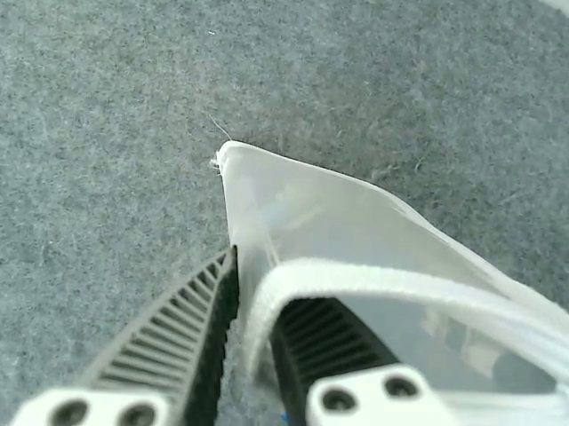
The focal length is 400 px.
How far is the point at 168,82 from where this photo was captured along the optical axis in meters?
0.283

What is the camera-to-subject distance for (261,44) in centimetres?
29.5

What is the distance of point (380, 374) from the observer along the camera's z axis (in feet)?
0.260

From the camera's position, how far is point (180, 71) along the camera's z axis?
28.4 centimetres

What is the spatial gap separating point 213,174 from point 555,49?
0.307 metres

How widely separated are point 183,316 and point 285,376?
3.0 centimetres

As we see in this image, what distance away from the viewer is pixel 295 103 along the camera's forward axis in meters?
0.298

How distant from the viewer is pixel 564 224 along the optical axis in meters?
0.337

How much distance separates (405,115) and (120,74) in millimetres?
211

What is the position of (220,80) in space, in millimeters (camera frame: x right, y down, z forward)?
(-45, -96, 289)

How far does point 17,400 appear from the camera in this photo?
260 millimetres

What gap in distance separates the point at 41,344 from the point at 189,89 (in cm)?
19.9

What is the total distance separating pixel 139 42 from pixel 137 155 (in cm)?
7.9

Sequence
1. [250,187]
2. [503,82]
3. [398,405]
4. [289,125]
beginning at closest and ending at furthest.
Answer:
1. [398,405]
2. [250,187]
3. [289,125]
4. [503,82]

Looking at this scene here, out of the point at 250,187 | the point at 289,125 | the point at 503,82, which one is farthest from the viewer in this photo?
the point at 503,82

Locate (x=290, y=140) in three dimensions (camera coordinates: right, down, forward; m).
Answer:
(0.005, -0.054, 0.297)

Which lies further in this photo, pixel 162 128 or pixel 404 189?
pixel 404 189

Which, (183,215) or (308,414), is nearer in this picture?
(308,414)

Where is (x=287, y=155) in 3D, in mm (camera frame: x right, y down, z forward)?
(3, -43, 296)

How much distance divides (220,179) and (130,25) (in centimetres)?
12.3

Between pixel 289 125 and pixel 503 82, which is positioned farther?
pixel 503 82

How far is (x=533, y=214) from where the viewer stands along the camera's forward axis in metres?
0.332

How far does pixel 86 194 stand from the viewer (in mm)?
272
